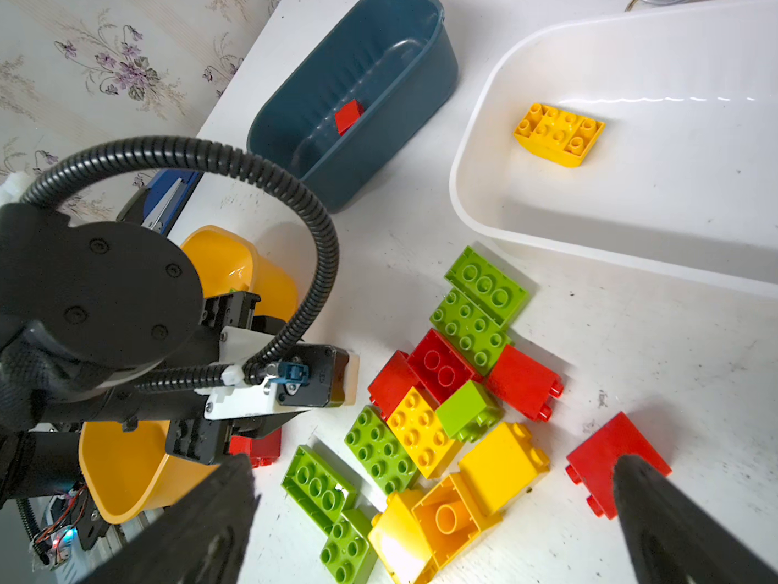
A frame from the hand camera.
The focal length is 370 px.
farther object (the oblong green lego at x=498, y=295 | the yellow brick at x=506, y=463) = oblong green lego
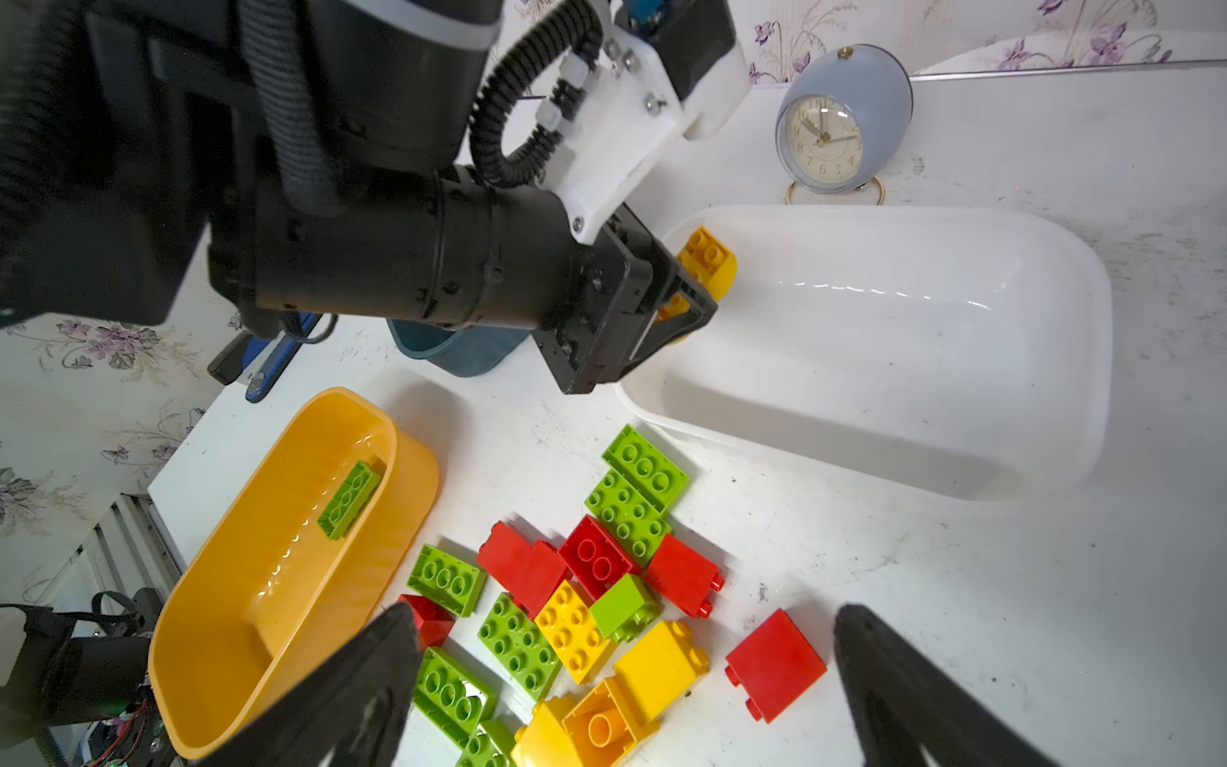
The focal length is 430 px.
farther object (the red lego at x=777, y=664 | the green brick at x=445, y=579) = green brick
